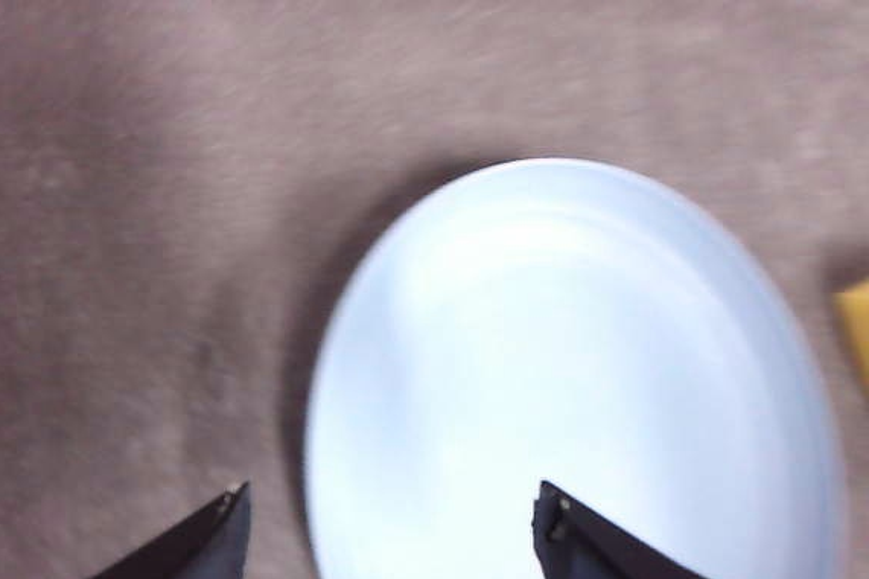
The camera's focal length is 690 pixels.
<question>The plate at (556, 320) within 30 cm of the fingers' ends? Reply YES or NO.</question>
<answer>YES</answer>
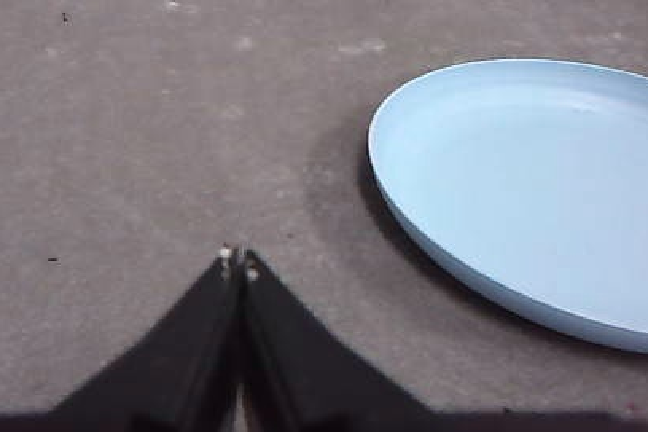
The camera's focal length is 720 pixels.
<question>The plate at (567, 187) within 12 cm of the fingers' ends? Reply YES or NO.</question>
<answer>NO</answer>
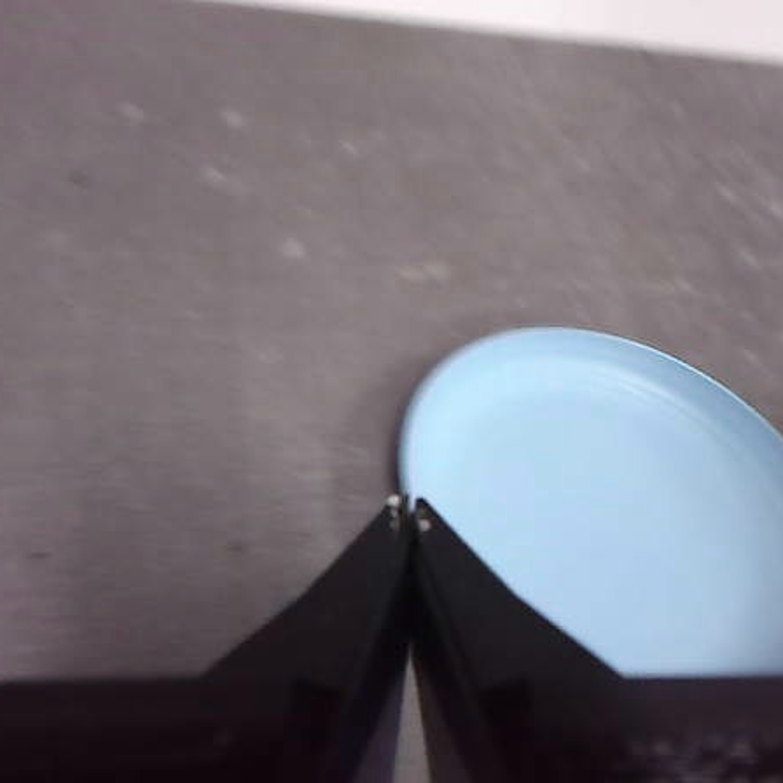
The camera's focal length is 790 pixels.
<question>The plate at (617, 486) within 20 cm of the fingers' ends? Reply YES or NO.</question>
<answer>NO</answer>
